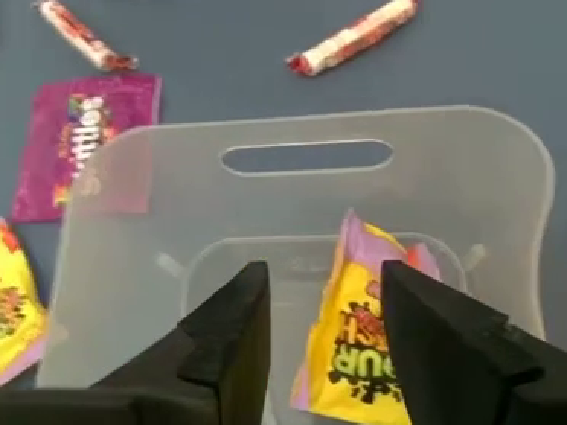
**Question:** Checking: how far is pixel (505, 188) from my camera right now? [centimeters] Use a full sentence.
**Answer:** Pixel (505, 188) has a depth from the camera of 15.2 centimeters.

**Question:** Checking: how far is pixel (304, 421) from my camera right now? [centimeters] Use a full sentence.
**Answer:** Pixel (304, 421) has a depth from the camera of 19.2 centimeters.

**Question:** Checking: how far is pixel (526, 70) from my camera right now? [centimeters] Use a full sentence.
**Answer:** Pixel (526, 70) has a depth from the camera of 23.5 centimeters.

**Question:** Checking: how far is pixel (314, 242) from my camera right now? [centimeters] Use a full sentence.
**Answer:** Pixel (314, 242) has a depth from the camera of 21.6 centimeters.

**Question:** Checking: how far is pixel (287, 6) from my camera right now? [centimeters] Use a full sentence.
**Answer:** Pixel (287, 6) has a depth from the camera of 27.0 centimeters.

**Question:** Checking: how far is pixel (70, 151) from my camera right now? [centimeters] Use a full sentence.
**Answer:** Pixel (70, 151) has a depth from the camera of 25.0 centimeters.

